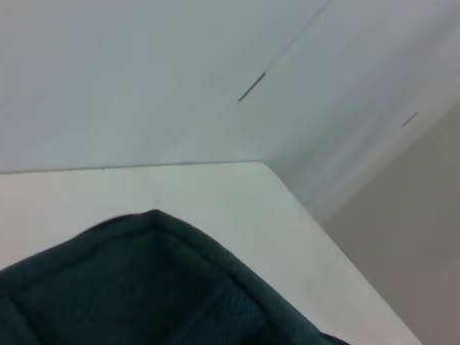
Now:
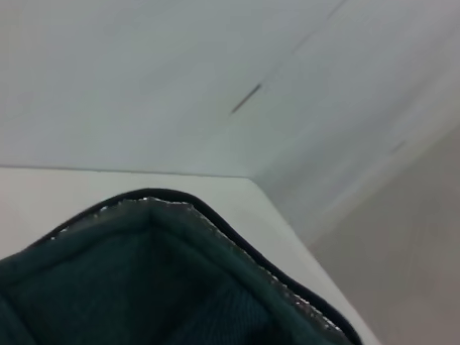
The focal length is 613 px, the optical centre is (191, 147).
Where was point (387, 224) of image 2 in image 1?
[400, 196]
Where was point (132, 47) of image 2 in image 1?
[135, 48]
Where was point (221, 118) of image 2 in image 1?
[228, 107]
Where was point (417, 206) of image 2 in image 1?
[429, 177]
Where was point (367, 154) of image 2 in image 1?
[377, 130]
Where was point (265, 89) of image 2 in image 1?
[271, 76]
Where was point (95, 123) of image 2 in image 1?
[102, 122]
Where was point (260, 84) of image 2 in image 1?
[265, 72]
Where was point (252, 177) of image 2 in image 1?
[262, 160]
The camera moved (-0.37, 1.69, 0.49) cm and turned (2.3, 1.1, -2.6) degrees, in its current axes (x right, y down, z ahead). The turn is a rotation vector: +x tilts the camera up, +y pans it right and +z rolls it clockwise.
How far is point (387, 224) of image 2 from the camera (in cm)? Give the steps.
Match in image 1: (400, 196)
Lens distortion: small
Without the rotation = (400, 196) rotated by (-2.3, -1.1, 2.6) degrees = (385, 230)
Shift in y = 230 - 224 = 6 px, too small to triangulate
Depth: about 160.3 cm
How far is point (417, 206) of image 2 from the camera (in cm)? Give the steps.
Match in image 1: (429, 177)
Lens distortion: small
Without the rotation = (429, 177) rotated by (-2.3, -1.1, 2.6) degrees = (414, 212)
Shift in y = 212 - 206 = 6 px, too small to triangulate
Depth: about 157.4 cm
